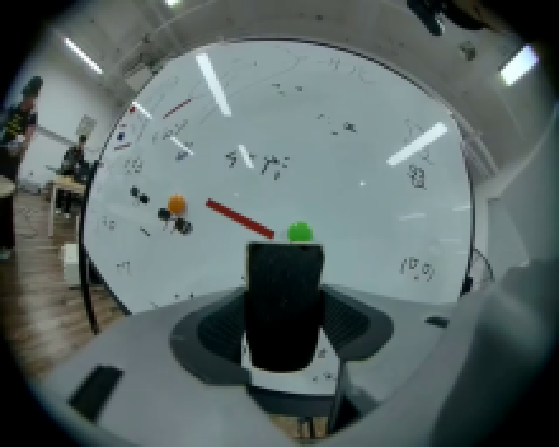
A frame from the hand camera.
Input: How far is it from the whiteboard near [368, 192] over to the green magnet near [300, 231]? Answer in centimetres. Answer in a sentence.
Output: As the crow flies, the whiteboard near [368, 192] to the green magnet near [300, 231] is 11.5 centimeters.
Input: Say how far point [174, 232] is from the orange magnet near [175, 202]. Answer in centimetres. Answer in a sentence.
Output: The straight-line distance between point [174, 232] and the orange magnet near [175, 202] is 4.7 centimeters.
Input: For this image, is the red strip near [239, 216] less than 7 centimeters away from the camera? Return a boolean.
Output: false
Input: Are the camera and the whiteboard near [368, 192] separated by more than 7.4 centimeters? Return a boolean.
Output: true
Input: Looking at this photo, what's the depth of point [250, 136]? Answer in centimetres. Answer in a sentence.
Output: By my estimate, point [250, 136] is 17.9 centimeters from the camera.
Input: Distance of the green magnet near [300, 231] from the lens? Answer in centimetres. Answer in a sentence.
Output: The distance between the lens and the green magnet near [300, 231] is 15.6 centimeters.
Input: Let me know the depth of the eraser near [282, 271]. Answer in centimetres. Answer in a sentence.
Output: Looking through the camera, the eraser near [282, 271] is about 7.9 centimeters away.
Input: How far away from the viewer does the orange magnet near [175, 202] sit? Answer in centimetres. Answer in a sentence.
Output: The camera sees the orange magnet near [175, 202] at a depth of 16.7 centimeters.
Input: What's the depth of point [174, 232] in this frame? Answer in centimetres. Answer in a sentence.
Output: Point [174, 232] has a depth from the camera of 17.2 centimeters.
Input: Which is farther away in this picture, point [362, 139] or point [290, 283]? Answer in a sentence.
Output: Of point [362, 139] and point [290, 283], the one farther from the camera is point [362, 139].
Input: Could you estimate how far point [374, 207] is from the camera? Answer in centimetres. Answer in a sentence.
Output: The range from the camera to point [374, 207] is 16.4 centimeters.
